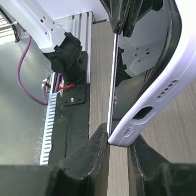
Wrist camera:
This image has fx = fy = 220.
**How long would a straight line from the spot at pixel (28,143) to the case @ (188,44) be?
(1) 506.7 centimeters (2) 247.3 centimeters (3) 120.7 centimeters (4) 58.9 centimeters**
4

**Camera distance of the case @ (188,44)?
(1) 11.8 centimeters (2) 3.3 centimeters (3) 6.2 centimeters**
3

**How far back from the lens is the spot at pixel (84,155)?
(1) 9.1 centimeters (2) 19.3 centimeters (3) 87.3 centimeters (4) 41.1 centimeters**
1

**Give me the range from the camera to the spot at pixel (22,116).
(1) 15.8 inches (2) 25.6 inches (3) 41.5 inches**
2

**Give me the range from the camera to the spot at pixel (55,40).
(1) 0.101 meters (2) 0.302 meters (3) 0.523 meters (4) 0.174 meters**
3

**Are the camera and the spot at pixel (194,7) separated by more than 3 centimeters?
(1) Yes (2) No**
1

